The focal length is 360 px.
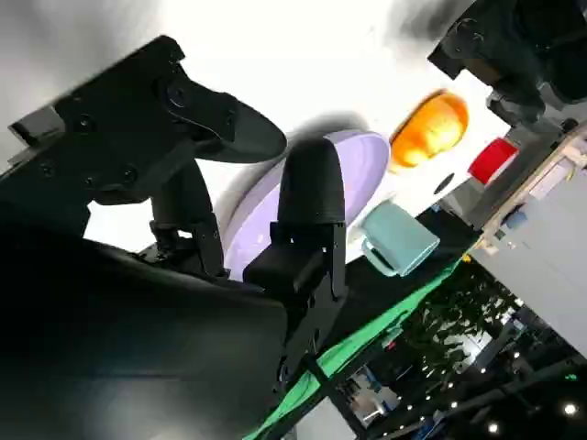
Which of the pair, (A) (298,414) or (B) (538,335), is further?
(B) (538,335)

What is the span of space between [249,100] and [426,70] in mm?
201

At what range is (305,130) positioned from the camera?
27.1 centimetres

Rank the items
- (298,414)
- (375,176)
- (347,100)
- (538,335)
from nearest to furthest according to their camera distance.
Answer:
1. (347,100)
2. (375,176)
3. (298,414)
4. (538,335)

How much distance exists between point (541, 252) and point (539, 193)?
474mm

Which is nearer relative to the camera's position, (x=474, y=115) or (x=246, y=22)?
(x=246, y=22)

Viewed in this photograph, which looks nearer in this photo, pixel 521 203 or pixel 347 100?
pixel 347 100

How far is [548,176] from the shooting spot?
1.94m

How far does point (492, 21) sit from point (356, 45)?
8.2cm

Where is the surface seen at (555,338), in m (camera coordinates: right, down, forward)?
(2.591, 1.147, 3.523)

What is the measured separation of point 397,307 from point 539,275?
72.50 inches

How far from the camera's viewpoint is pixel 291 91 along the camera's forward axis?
22.7 cm

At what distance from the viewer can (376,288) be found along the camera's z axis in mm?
1000

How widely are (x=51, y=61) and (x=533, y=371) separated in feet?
15.36

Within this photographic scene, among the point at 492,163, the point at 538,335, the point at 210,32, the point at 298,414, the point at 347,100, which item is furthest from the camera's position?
the point at 538,335

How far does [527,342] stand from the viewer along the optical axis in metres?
3.72

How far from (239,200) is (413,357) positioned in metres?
3.14

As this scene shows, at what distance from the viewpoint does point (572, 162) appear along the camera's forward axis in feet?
6.07

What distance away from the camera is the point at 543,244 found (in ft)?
7.32

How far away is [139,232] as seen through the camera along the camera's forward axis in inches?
9.31

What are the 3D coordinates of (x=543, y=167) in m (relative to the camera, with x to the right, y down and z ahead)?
(1.277, -0.287, 1.821)

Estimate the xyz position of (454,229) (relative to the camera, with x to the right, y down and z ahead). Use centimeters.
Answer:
(53.4, 2.1, 119.2)

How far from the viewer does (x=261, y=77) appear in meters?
0.20
